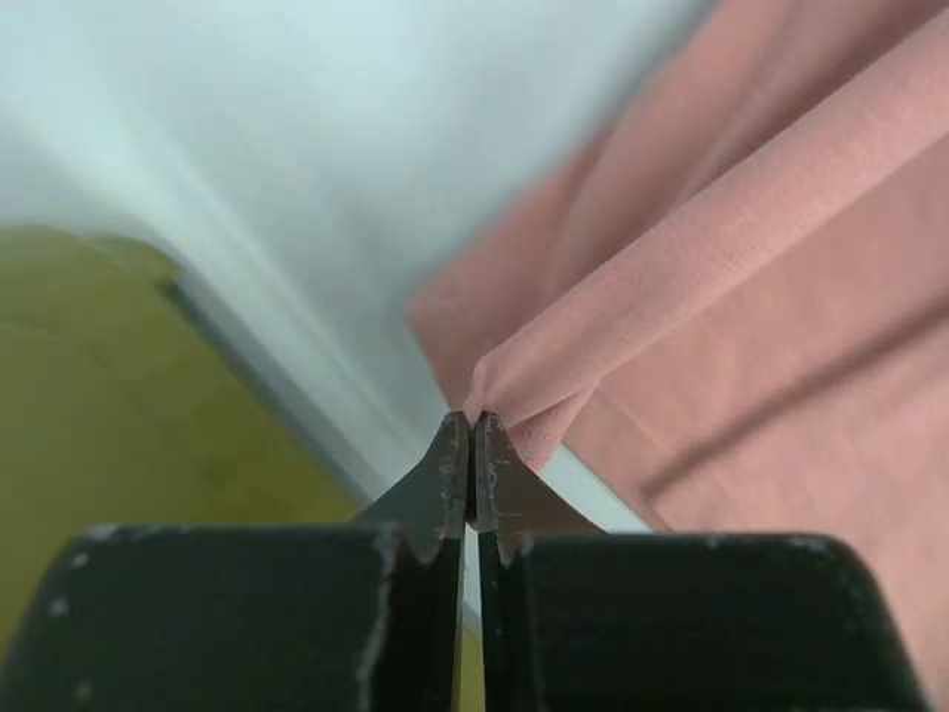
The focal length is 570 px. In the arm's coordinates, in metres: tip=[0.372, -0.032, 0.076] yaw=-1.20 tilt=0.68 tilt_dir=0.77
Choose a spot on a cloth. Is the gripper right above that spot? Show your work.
Cloth: pixel (687, 349)
Going straight down, the gripper lands at: (479, 413)
Offset right in the picture ≈ 0.055 m
Offset up in the picture ≈ 0.011 m
Picture right, in the arm's axes = (cos(yaw), sin(yaw)) = (cos(-1.20), sin(-1.20)) = (0.362, -0.932)
Picture up, in the arm's axes = (-sin(yaw), cos(yaw)) = (0.932, 0.362)
Move = offset right * picture right + offset up * picture up = 0.055 * (0.362, -0.932) + 0.011 * (0.932, 0.362) = (0.030, -0.047) m
New position = tip + move = (0.372, -0.032) + (0.030, -0.047) = (0.402, -0.079) m
Length of the move = sqrt(0.030^2 + (-0.047)^2) = 0.056 m
Lined up (within 0.02 m)? 0.056 >= 0.02, so no
